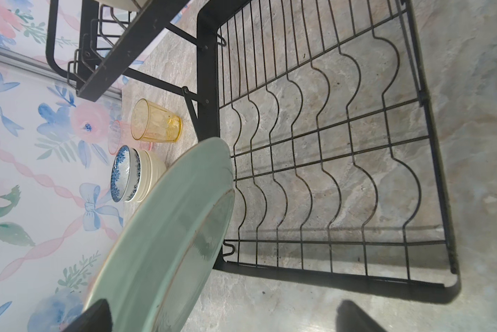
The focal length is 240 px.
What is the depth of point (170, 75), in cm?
60.6
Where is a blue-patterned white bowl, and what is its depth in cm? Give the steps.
Location: (125, 175)
Edge pixels: (120, 201), (131, 148)
Size in the image = √((131 − 120)² + (201 − 148)²) = 54 px
True size ≈ 10.8 cm
Depth = focal length × true size / size in the image = 240 × 10.8 / 54 = 48.0 cm
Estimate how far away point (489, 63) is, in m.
0.212
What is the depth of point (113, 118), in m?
0.873
